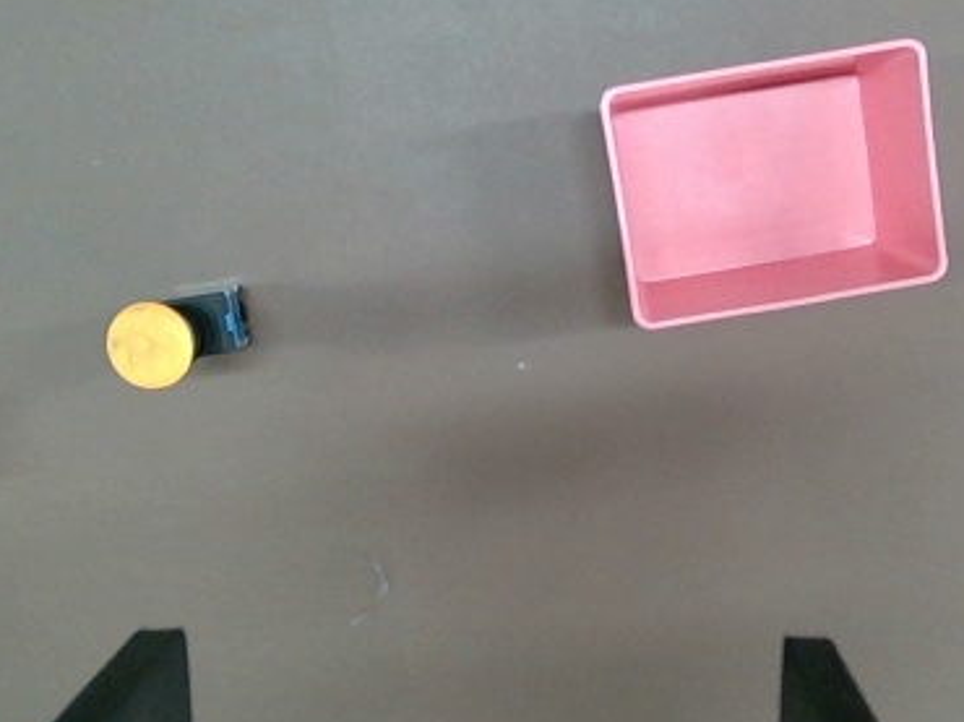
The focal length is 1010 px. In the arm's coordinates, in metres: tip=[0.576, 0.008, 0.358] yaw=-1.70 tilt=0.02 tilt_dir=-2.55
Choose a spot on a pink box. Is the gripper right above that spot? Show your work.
Pink box: at (910, 160)
Going straight down, the gripper lands at: (522, 317)
Error right in the image: about 0.181 m
Error up in the image: about 0.079 m
Image right, in the arm's axes = (cos(yaw), sin(yaw)) = (cos(-1.70), sin(-1.70)) = (-0.129, -0.992)
Image up, in the arm's axes = (-sin(yaw), cos(yaw)) = (0.992, -0.129)
Move = error right * image right + error up * image up = 0.181 * (-0.129, -0.992) + 0.079 * (0.992, -0.129) = (0.055, -0.190) m
Goal = tip + move = (0.576, 0.008) + (0.055, -0.190) = (0.631, -0.182) m
Length of the move = sqrt(0.055^2 + (-0.190)^2) = 0.198 m
Lined up (within 0.02 m)? 0.198 >= 0.02, so no
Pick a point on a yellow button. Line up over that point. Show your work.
Yellow button: at (168, 340)
Going straight down, the gripper lands at: (522, 317)
Error right in the image: about -0.154 m
Error up in the image: about 0.005 m (measured parallel to the ground, though from here the point appears below the landing spot)
Image right, in the arm's axes = (cos(yaw), sin(yaw)) = (cos(-1.70), sin(-1.70)) = (-0.129, -0.992)
Image up, in the arm's axes = (-sin(yaw), cos(yaw)) = (0.992, -0.129)
Move = error right * image right + error up * image up = -0.154 * (-0.129, -0.992) + 0.005 * (0.992, -0.129) = (0.025, 0.152) m
Goal = tip + move = (0.576, 0.008) + (0.025, 0.152) = (0.601, 0.160) m
Length of the move = sqrt(0.025^2 + 0.152^2) = 0.154 m
Lined up before the move (within 0.02 m)? 0.154 >= 0.02, so no
